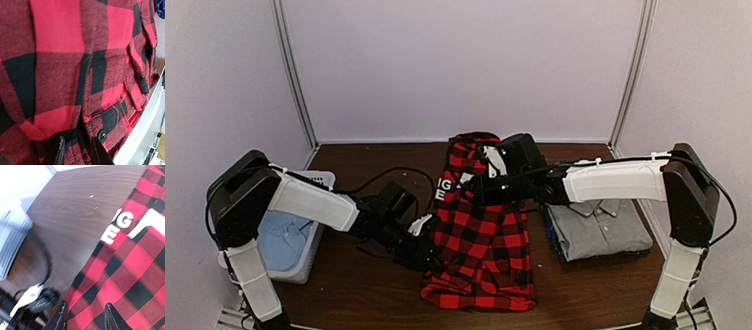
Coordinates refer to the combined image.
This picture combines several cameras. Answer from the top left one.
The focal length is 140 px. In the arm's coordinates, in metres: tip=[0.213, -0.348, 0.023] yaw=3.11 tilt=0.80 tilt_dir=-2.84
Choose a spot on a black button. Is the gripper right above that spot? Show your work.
Black button: pixel (102, 136)
Where the gripper would land: (74, 140)
Gap right in the image ≈ 0.027 m
Gap up in the image ≈ -0.006 m (measured parallel to the ground, though from here the point appears above the landing spot)
Image right, in the arm's axes = (cos(yaw), sin(yaw)) = (cos(3.11), sin(3.11)) = (-1.000, 0.032)
Image up, in the arm's axes = (-sin(yaw), cos(yaw)) = (-0.032, -1.000)
Move = gap right · image right + gap up · image up = 0.027 · (-1.000, 0.032) + (-0.006) · (-0.032, -1.000) = (-0.027, 0.007) m
New position = tip + move = (0.213, -0.348) + (-0.027, 0.007) = (0.186, -0.341) m
Distance to move = √((-0.027)² + 0.007²) = 0.028 m
Lined up (within 0.02 m)? 0.028 ≥ 0.02, so no
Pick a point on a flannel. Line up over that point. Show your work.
Flannel: pixel (57, 51)
Where the gripper would land: (74, 140)
Gap right in the image ≈ -0.013 m
Gap up in the image ≈ 0.067 m
Image right, in the arm's axes = (cos(yaw), sin(yaw)) = (cos(3.11), sin(3.11)) = (-1.000, 0.032)
Image up, in the arm's axes = (-sin(yaw), cos(yaw)) = (-0.032, -1.000)
Move = gap right · image right + gap up · image up = -0.013 · (-1.000, 0.032) + 0.067 · (-0.032, -1.000) = (0.011, -0.067) m
New position = tip + move = (0.213, -0.348) + (0.011, -0.067) = (0.224, -0.415) m
Distance to move = √(0.011² + (-0.067)²) = 0.068 m
Lined up to begin with (within 0.02 m)? 0.068 ≥ 0.02, so no
